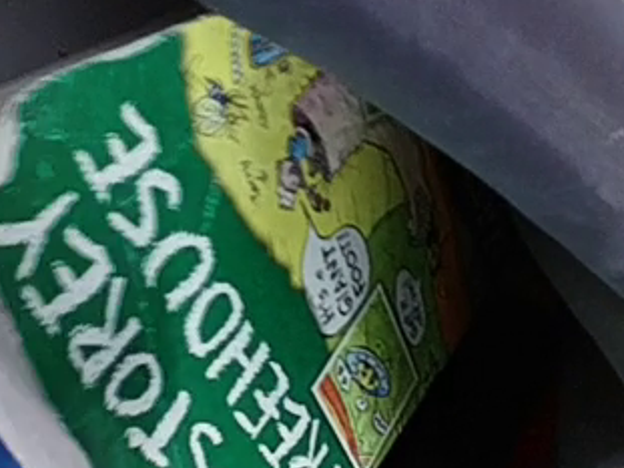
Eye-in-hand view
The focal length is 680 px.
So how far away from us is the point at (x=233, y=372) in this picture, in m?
0.135
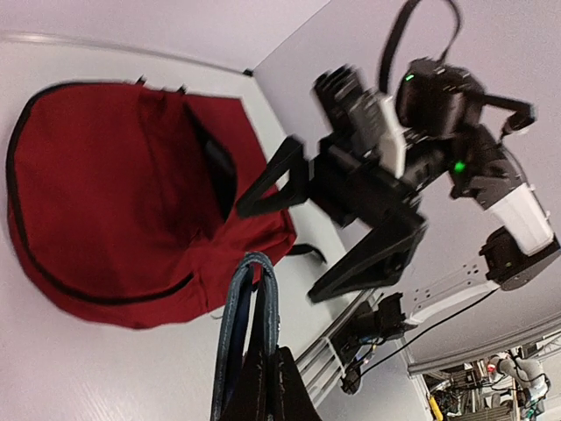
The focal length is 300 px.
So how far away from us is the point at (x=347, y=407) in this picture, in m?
0.499
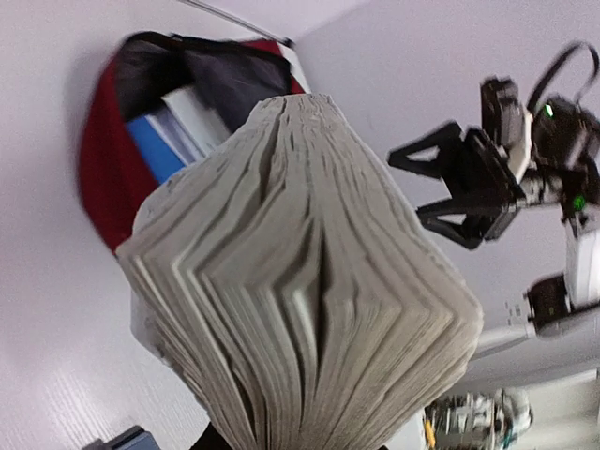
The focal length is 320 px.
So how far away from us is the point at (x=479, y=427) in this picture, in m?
2.188
